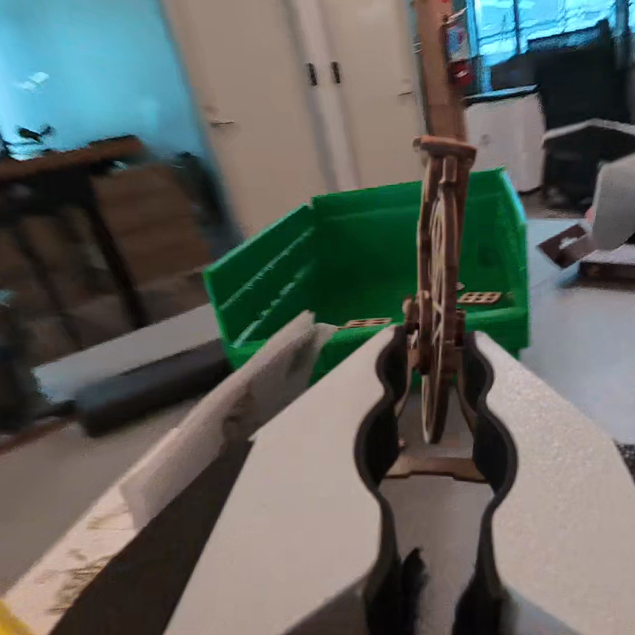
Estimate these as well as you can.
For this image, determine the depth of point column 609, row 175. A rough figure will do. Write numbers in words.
Twenty centimetres
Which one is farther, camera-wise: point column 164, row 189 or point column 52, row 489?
Point column 164, row 189
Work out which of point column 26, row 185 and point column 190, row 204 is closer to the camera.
Point column 26, row 185
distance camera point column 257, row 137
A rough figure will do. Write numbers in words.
Four hundred fifty centimetres
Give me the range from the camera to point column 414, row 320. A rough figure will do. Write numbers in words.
Fourteen centimetres
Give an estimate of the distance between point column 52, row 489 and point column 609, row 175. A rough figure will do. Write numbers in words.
Thirty-seven centimetres
